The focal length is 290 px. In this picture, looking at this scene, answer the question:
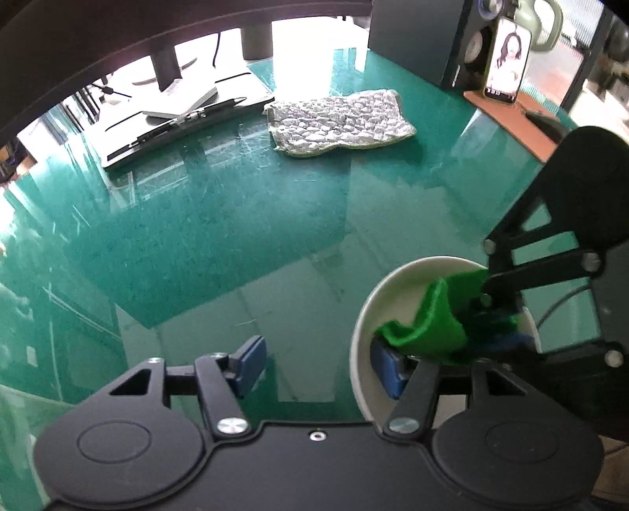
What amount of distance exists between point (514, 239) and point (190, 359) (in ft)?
0.649

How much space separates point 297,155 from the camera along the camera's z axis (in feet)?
0.881

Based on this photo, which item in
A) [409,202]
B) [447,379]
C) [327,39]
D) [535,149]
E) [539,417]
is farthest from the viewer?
[327,39]

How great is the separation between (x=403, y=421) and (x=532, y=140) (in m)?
0.477

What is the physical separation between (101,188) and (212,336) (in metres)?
0.229

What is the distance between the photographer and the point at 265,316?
19.6 centimetres

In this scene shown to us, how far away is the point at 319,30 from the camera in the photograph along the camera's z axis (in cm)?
60.0

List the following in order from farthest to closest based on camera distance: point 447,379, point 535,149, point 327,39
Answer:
point 327,39
point 535,149
point 447,379

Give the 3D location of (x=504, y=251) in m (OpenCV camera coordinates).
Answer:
(0.080, -0.009, 0.108)

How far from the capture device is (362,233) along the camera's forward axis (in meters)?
0.232

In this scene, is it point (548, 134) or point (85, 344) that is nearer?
point (85, 344)

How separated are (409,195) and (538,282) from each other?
180 mm

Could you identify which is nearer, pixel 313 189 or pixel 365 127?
pixel 313 189

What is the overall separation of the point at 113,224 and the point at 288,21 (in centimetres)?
87.2

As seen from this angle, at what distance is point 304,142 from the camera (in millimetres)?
273

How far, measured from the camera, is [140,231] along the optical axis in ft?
0.743

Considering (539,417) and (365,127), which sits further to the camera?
(365,127)

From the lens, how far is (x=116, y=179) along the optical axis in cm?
25.8

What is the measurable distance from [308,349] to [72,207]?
0.308 meters

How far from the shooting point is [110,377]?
166 mm

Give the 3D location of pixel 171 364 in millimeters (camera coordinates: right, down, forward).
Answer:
(-101, 64, 176)

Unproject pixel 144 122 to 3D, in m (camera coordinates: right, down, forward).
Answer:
(-0.222, -0.190, 0.290)

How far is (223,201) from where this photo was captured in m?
0.243
